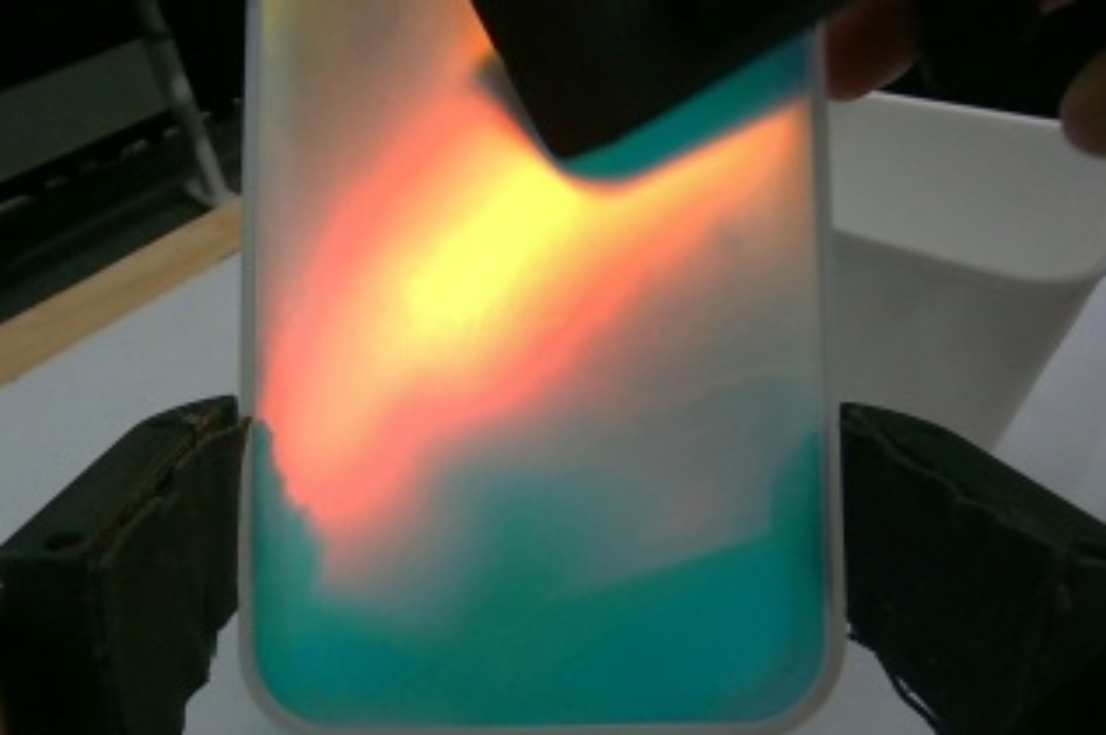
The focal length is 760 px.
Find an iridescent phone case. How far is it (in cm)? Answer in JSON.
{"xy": [540, 568], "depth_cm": 8.6}
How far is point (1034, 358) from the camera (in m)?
0.22
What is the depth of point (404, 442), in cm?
8.7
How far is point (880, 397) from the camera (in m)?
0.25
